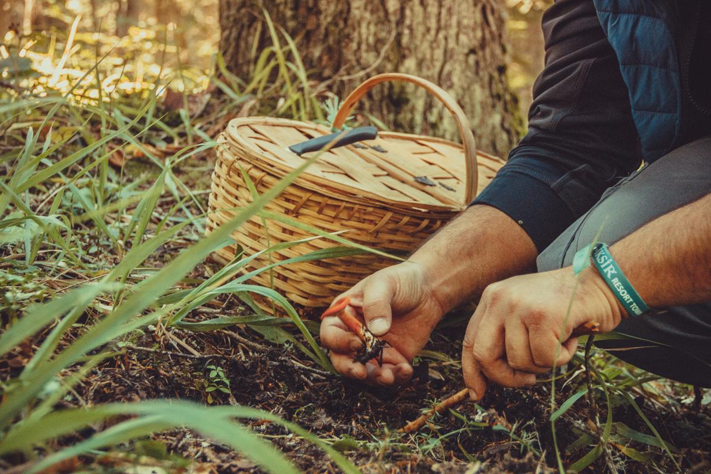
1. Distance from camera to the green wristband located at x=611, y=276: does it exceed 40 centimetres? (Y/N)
Y
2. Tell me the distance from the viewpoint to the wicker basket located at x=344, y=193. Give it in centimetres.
About 71.6 centimetres
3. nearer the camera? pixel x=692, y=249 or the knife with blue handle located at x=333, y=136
Pixel x=692, y=249
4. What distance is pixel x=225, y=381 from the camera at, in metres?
About 0.620 metres
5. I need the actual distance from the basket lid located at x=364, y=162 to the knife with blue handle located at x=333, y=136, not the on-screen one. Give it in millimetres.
About 44 millimetres
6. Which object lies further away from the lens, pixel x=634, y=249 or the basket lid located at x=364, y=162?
The basket lid located at x=364, y=162
